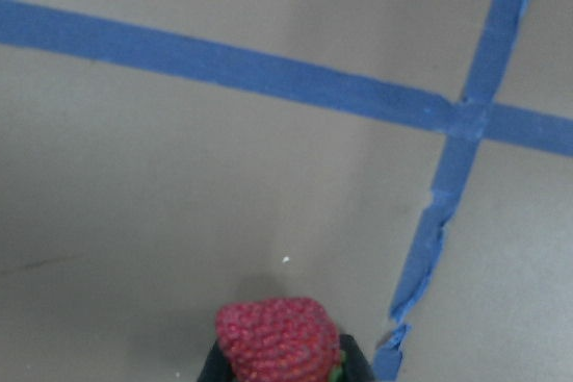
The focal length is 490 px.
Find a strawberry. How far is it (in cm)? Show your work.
Location: (278, 342)
Edges: (231, 364), (339, 350)
Size in pixels = √((339 - 231)² + (364 - 350)²) = 109 px
Physical size ≈ 3.0 cm
Distance from the camera = focal length × physical size / size in pixels = 490 × 3.0 / 109 = 13.5 cm
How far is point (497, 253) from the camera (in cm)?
14.5
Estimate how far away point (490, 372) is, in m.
0.16
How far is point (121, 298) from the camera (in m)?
0.14
